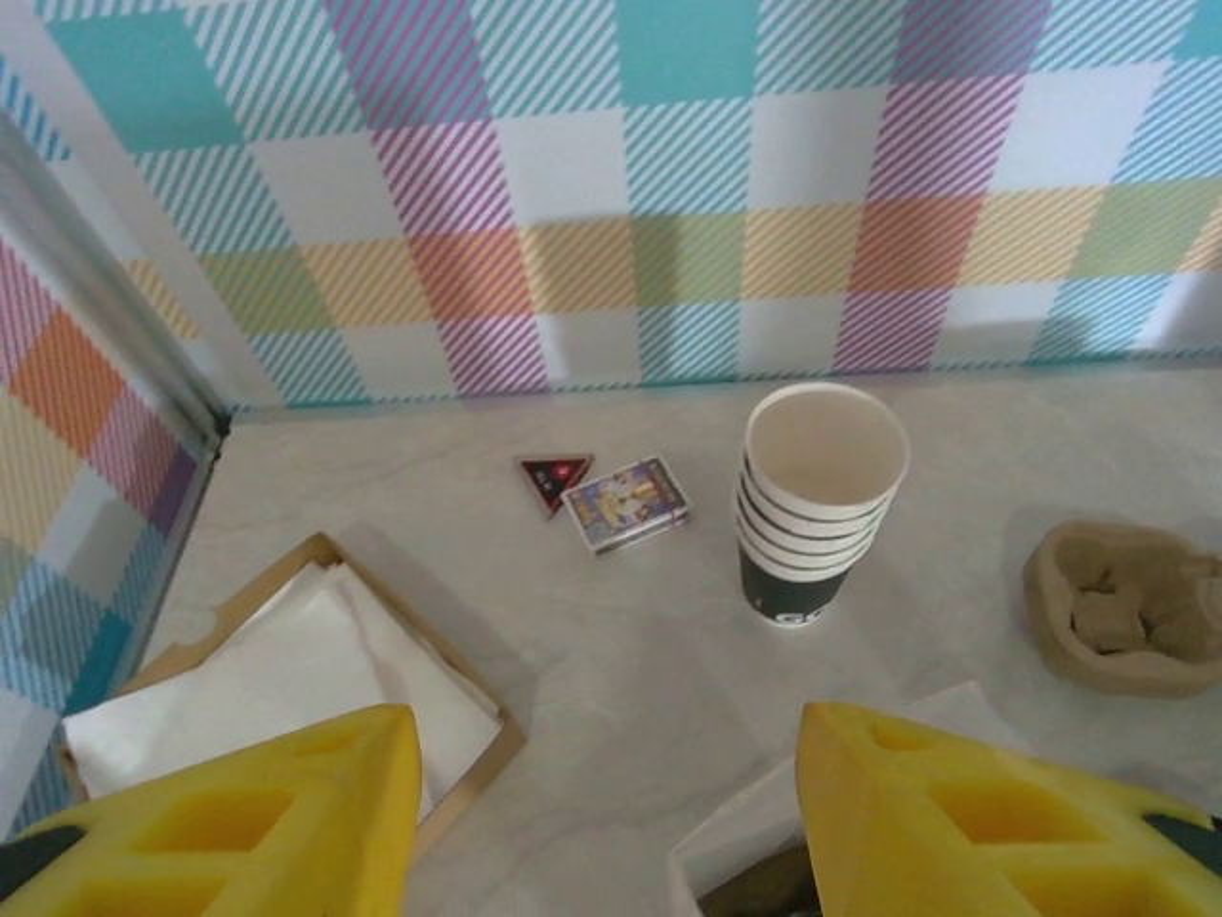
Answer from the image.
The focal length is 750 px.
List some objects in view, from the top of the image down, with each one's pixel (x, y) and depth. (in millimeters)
stacked paper cup: [823, 465]; 411 mm
black triangular object: [548, 478]; 628 mm
small matchbox: [642, 499]; 591 mm
cardboard tray: [319, 549]; 557 mm
white napkin: [323, 646]; 520 mm

